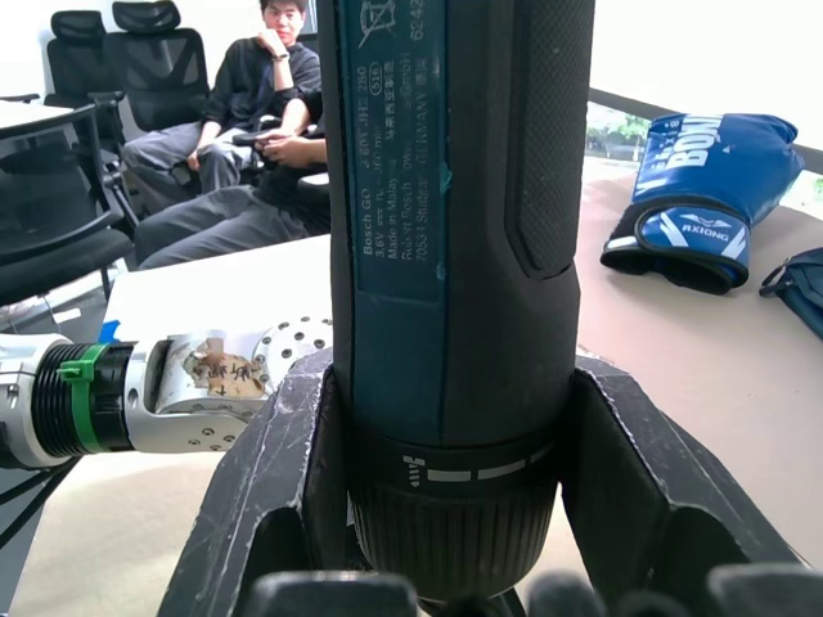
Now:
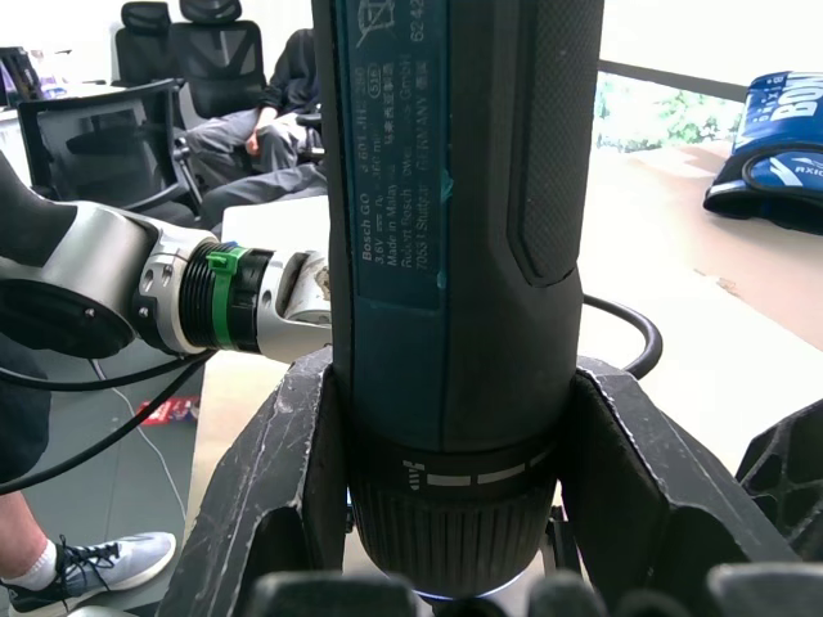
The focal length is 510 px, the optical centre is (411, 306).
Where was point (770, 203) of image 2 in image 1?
[663, 259]
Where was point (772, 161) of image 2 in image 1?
[662, 217]
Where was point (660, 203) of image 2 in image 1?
hidden
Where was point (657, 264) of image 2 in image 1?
hidden
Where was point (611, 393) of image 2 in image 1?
on the gripper
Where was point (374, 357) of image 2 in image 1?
on the gripper
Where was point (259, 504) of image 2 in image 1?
on the gripper
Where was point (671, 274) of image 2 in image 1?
hidden
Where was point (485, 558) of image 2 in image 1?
on the gripper
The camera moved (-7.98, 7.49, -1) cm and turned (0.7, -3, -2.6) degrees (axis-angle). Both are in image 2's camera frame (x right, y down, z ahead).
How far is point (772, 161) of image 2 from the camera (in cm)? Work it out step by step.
Match in image 1: (662, 217)
Lens distortion: small
Without the rotation = (662, 217) rotated by (-0.7, 3, 2.6) degrees = (699, 233)
Shift in x = 699 − 772 = -73 px
Pixels from centre = 699 − 411 = 288 px
Depth = (focal length × move right − pixels from centre × move ahead) / shift = (510 × (-7.98) − 288 × (-1)) / (-73) = (-4069.8 − (-288)) / (-73) = -3781.8 / (-73) = 51.8 cm
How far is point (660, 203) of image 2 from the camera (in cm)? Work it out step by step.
Match in image 1: hidden, so can't triangulate
Estimated depth ≈ 56.7 cm
